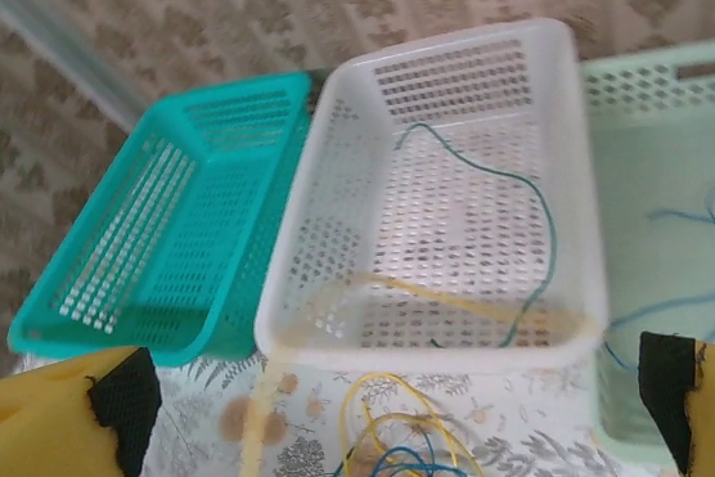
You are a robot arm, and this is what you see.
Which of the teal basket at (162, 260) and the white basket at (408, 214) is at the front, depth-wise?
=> For the teal basket at (162, 260) versus the white basket at (408, 214), closer to the camera is the white basket.
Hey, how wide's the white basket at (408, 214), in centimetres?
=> The physical width of the white basket at (408, 214) comes out to 26.4 cm.
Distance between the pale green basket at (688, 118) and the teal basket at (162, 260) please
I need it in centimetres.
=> From the pale green basket at (688, 118) to the teal basket at (162, 260) it is 62.4 cm.
